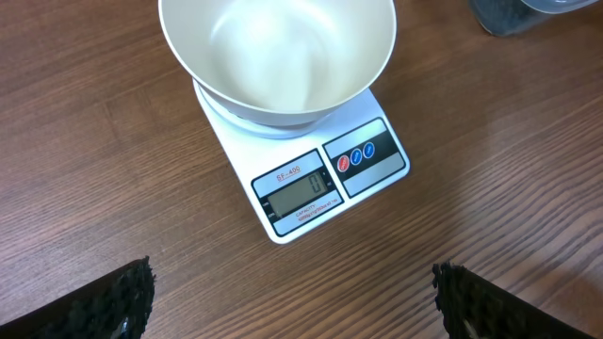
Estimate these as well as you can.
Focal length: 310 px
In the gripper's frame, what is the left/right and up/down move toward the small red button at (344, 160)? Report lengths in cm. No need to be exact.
It's 4 centimetres right and 4 centimetres down.
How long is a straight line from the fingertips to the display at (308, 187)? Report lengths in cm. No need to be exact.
It's 18 centimetres.
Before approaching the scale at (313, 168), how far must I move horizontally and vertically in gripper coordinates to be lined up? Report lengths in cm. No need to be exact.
Move the gripper 1 centimetre right and 5 centimetres down.
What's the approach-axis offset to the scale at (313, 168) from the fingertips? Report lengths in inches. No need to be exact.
7 inches or so.
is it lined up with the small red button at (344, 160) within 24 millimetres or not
no
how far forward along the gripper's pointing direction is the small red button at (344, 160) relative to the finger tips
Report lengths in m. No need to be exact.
Close to 0.19 metres.
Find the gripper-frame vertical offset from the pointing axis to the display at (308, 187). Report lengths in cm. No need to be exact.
The gripper should go 6 centimetres down.
